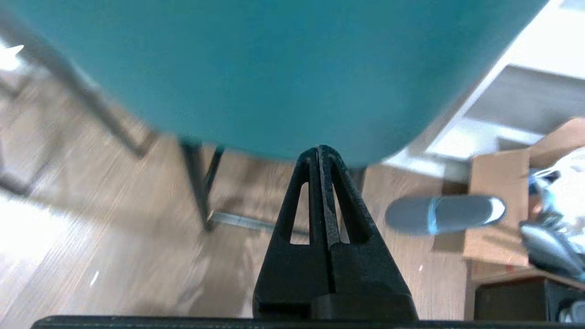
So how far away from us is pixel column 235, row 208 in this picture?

36 inches

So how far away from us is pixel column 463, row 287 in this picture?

32 inches

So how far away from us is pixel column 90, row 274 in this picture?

32 inches

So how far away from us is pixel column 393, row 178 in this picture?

38 inches

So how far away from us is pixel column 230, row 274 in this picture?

32 inches

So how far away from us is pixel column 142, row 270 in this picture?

33 inches

